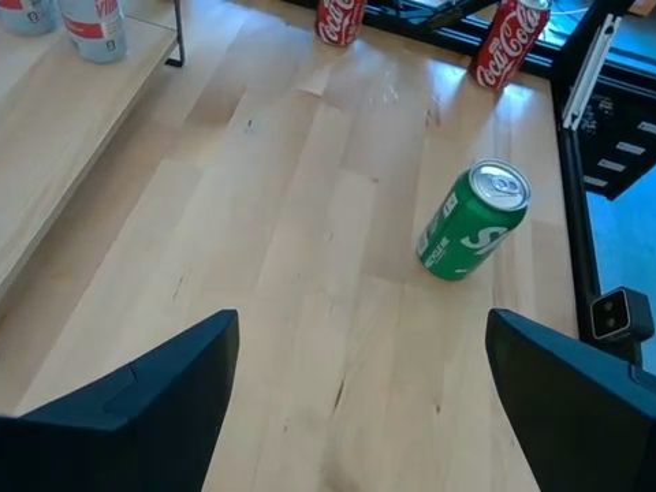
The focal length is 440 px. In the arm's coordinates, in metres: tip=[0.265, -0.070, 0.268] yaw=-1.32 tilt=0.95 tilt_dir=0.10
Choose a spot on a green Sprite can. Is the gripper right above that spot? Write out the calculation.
Green Sprite can: pixel (481, 212)
Going straight down, the gripper lands at: (259, 473)
Offset right in the image ~ 0.159 m
Offset up in the image ~ 0.182 m
Image right, in the arm's axes = (cos(yaw), sin(yaw)) = (cos(-1.32), sin(-1.32)) = (0.248, -0.969)
Image up, in the arm's axes = (-sin(yaw), cos(yaw)) = (0.969, 0.248)
Move = offset right * image right + offset up * image up = 0.159 * (0.248, -0.969) + 0.182 * (0.969, 0.248) = (0.216, -0.109) m
Goal = tip + move = (0.265, -0.070) + (0.216, -0.109) = (0.481, -0.179) m
Distance to move = sqrt(0.216**2 + (-0.109)**2) = 0.242 m
Lined up (within 0.02 m)? 0.242 >= 0.02, so no
